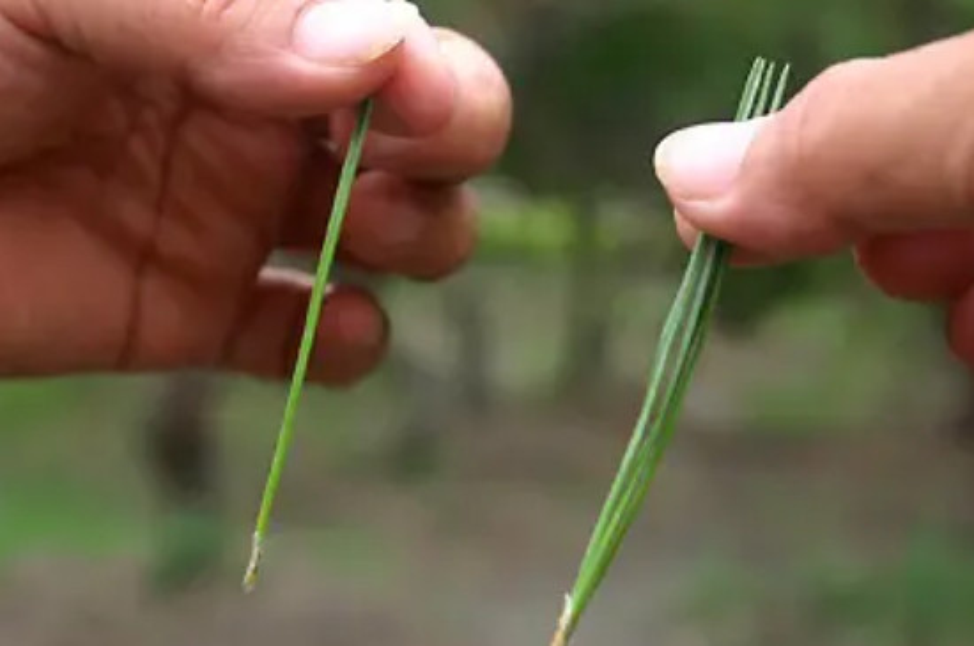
How long would the green pine needle seen at (663,383) be if I held it up to a ruler in millimetres?
81

